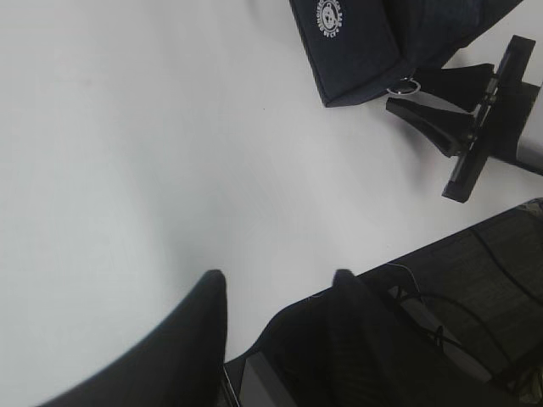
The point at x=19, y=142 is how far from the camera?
Roughly 36.5 centimeters from the viewpoint.
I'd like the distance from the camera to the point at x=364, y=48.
That's 32.7 centimeters.
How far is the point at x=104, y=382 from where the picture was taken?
6.9 centimeters, roughly.
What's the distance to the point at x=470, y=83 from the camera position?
Around 32.3 centimeters.
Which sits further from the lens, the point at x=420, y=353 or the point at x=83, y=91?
The farther one is the point at x=83, y=91.
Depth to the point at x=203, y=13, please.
About 39.9 centimeters from the camera.
